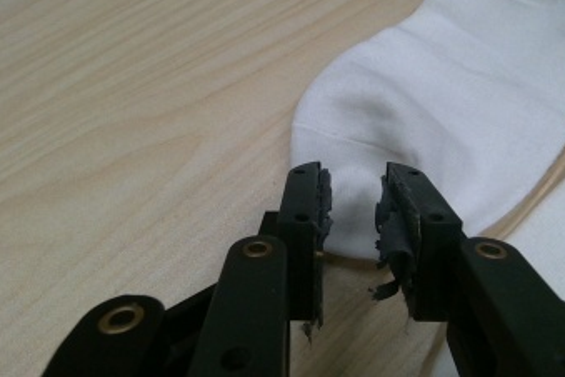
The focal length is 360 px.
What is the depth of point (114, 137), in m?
0.13
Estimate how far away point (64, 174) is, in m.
0.12
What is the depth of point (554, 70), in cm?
14.9
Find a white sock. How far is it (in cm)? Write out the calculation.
Pixel: (459, 97)
Endpoints: (389, 28), (539, 178)
Size in pixels = √((539 - 389)² + (178 - 28)²) = 212 px
Real size ≈ 8.4 cm
Distance from the camera = focal length × real size / size in pixels = 360 × 8.4 / 212 = 14.3 cm
